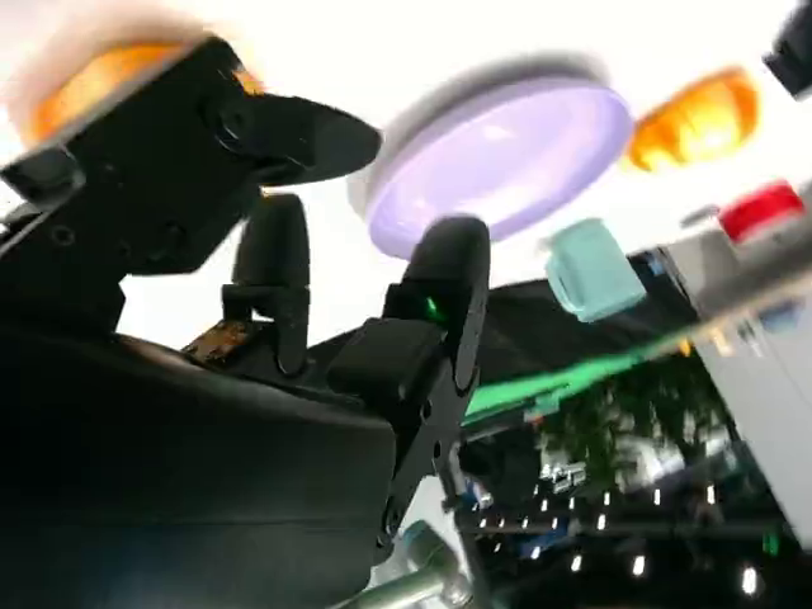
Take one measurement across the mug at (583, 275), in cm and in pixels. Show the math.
Real span ≈ 8.5 cm
Opposite edges: (554, 294), (622, 252)
Apparent span = sqrt((622 - 554)^2 + (294 - 252)^2) = 80 px
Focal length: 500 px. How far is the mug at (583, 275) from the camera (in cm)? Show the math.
Depth = focal length * real span / apparent span = 500 * 8.5 / 80 = 53.1 cm
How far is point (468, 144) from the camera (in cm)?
32.5
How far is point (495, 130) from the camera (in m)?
0.321
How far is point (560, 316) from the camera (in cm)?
110.5
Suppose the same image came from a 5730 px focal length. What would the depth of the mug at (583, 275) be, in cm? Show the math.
Depth = focal length * real span / apparent span = 5730 * 8.5 / 80 = 608.8 cm
